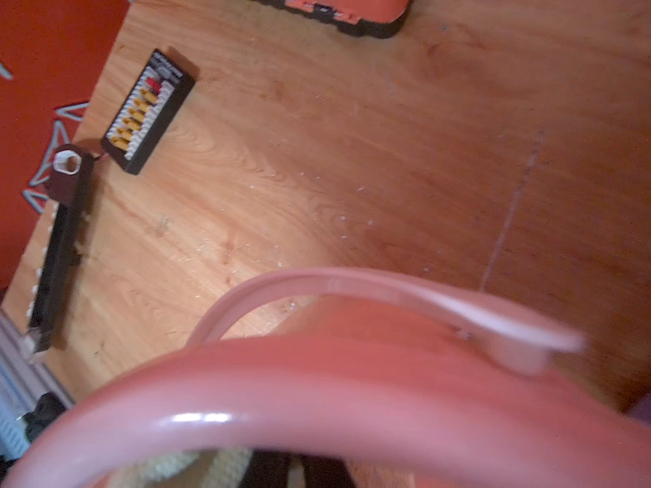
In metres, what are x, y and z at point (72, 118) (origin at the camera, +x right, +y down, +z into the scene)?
(-0.405, -0.186, 0.393)

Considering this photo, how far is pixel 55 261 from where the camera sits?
0.35 meters

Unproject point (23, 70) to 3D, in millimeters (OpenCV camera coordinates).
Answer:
(-417, -223, 331)

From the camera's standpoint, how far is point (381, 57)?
284 millimetres

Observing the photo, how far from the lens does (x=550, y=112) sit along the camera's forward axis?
24.8cm

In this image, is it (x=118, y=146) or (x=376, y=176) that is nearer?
(x=376, y=176)

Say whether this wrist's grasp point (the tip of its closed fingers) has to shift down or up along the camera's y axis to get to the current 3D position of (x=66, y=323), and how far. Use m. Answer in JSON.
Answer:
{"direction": "down", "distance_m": 0.060}

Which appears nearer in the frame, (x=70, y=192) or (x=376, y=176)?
(x=376, y=176)

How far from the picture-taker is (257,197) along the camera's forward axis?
0.31 meters

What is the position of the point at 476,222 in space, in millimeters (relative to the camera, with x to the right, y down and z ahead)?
(131, -18, 255)

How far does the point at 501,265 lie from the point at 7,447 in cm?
70.0

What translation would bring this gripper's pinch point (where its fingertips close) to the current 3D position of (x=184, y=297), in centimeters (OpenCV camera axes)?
(-16.6, 1.3, 22.6)

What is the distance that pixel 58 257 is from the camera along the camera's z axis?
0.35 meters

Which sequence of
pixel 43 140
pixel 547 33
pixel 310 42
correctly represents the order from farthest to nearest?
pixel 43 140 > pixel 310 42 > pixel 547 33

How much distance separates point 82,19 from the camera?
355 millimetres

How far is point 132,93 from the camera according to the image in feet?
1.12

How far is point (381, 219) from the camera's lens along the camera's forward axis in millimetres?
274

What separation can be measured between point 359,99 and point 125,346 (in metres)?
0.41

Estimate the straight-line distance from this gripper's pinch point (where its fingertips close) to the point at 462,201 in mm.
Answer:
225

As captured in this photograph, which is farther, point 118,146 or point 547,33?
point 118,146

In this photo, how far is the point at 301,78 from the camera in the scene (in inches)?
11.95

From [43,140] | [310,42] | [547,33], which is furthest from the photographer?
[43,140]

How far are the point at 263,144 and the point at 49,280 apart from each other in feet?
1.19

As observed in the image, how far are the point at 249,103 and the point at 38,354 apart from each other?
434mm

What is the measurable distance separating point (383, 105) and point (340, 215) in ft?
0.37

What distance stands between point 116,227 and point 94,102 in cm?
19.4

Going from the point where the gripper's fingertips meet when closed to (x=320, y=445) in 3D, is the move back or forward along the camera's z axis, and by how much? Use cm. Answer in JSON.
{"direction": "back", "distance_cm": 2.6}
